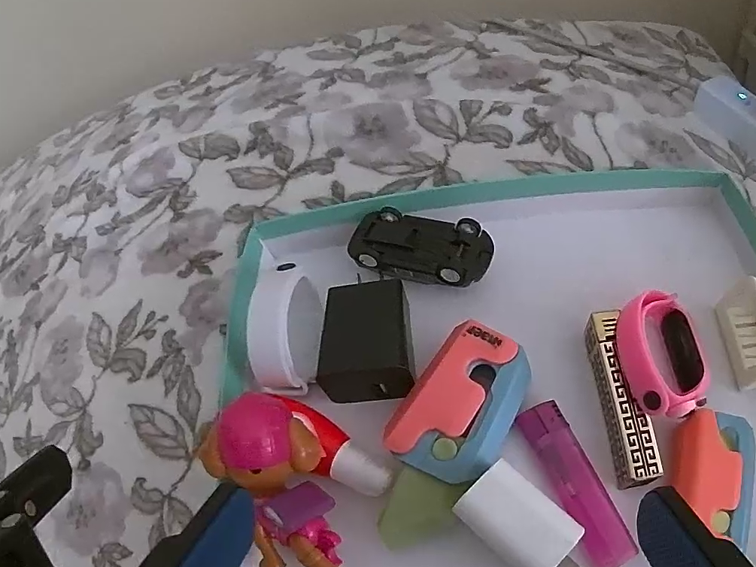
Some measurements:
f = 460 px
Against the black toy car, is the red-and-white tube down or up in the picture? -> down
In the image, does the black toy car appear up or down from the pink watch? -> up
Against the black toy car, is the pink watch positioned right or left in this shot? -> right
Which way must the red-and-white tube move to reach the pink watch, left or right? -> right
